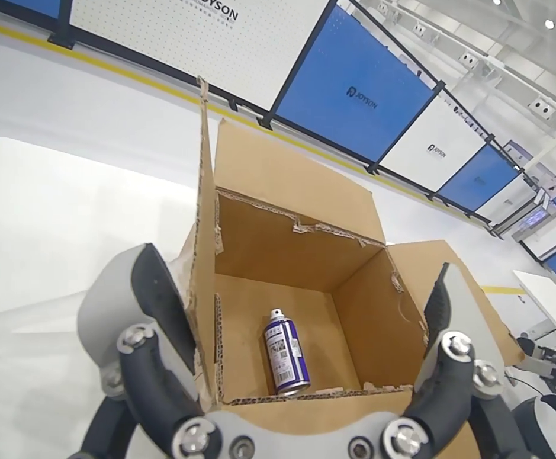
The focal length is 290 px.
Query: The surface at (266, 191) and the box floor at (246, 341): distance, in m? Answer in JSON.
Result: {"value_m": 0.21}
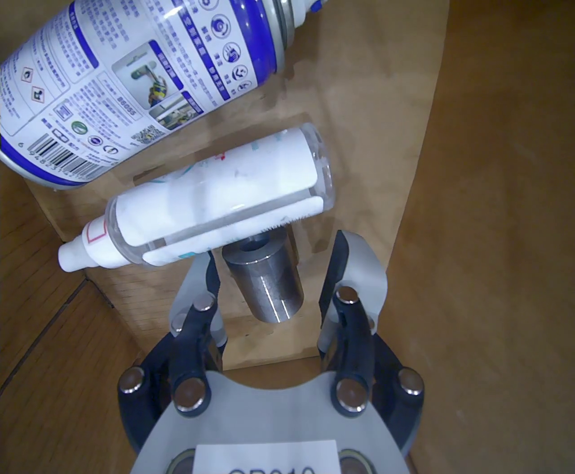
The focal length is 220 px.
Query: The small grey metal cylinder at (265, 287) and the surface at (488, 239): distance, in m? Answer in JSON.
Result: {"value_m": 0.11}
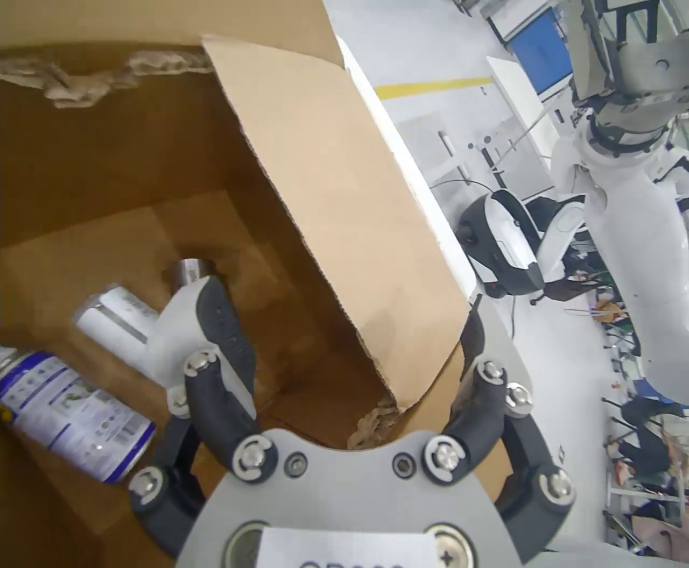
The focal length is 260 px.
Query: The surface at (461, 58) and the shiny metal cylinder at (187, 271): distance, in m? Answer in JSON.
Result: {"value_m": 4.25}
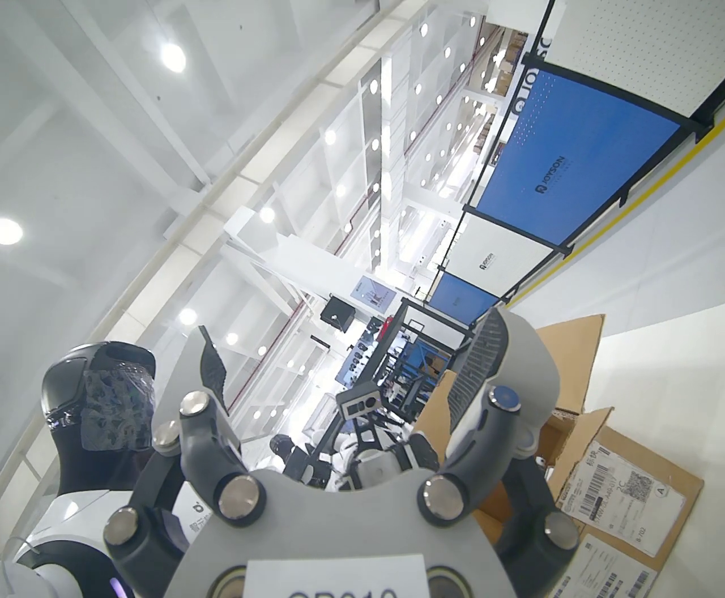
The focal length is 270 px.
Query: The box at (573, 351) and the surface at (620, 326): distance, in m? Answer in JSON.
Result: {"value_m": 1.66}
